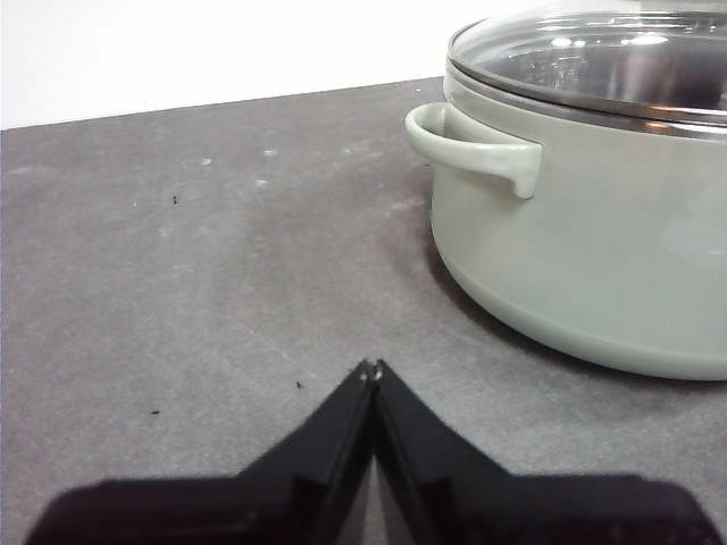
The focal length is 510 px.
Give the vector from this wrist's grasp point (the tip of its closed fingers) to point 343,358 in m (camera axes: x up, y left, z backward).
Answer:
(-0.021, 0.016, -0.156)

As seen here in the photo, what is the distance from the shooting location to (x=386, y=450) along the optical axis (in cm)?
9.9

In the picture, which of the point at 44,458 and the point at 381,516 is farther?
the point at 44,458

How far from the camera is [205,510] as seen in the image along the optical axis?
53 mm

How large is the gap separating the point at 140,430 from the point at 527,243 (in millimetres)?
206

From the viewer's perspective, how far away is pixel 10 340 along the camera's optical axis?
0.311 m

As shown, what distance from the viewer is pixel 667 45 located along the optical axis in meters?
0.350

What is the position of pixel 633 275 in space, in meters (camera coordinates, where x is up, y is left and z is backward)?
(-0.001, -0.108, -0.215)

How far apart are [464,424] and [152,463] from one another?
0.146 metres

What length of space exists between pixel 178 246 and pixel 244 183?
112 millimetres

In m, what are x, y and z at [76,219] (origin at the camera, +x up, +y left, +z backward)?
(0.045, 0.247, -0.434)

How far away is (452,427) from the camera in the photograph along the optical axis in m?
0.248

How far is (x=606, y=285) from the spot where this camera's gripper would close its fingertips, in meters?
0.137

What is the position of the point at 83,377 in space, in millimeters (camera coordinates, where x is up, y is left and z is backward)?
(-57, 158, -284)

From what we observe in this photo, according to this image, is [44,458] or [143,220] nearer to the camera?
[44,458]

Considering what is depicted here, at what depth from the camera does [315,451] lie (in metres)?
0.086

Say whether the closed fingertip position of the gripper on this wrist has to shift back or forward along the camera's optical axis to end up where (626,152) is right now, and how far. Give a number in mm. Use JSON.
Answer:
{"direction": "forward", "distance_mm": 61}

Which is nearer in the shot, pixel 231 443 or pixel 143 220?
pixel 231 443

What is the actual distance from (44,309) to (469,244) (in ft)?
0.894

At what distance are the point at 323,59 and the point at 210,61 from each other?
0.149 m

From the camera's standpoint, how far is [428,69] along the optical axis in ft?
2.521

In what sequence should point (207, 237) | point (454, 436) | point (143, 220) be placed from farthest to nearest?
1. point (143, 220)
2. point (207, 237)
3. point (454, 436)

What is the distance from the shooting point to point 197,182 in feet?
1.595

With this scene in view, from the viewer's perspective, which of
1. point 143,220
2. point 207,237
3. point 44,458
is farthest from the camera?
point 143,220

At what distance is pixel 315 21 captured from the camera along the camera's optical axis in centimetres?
68.0

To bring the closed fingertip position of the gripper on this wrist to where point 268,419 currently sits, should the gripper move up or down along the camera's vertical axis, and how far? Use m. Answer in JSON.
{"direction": "down", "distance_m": 0.046}

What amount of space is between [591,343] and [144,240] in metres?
0.326
